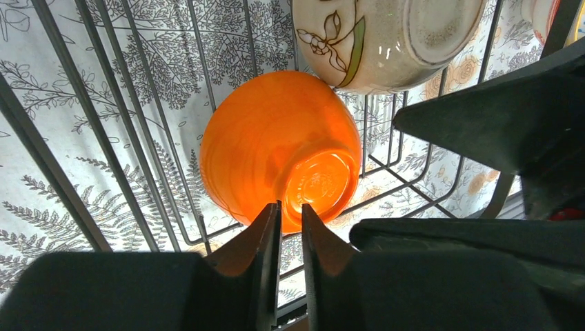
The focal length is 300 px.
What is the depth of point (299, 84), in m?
0.18
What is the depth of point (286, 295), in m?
0.34
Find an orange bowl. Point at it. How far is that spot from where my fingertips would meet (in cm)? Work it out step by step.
Where the fingertips would meet: at (289, 206), depth ≈ 14.9 cm
Orange bowl: at (281, 147), depth ≈ 16.1 cm
Forward = object depth - fingertip depth = 16.1 - 14.9 = 1.2 cm
Right of the fingertips ≈ -0.5 cm
Down from the fingertips ≈ -3.0 cm
Straight-line distance = √(forward² + right² + down²) = √(1.2² + (-0.5)² + (-3.0)²) = 3.3 cm
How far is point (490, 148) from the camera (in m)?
0.17
